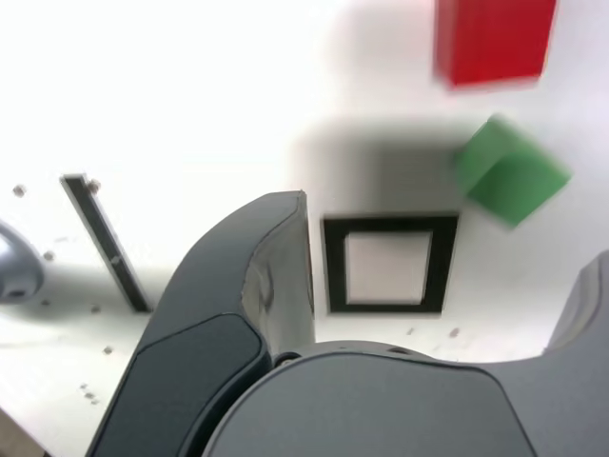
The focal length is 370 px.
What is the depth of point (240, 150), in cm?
24.5
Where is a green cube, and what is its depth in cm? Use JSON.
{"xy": [506, 173], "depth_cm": 19.3}
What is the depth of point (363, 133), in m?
0.230
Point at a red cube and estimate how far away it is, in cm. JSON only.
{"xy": [489, 40], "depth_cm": 15.6}
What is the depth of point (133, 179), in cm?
26.7
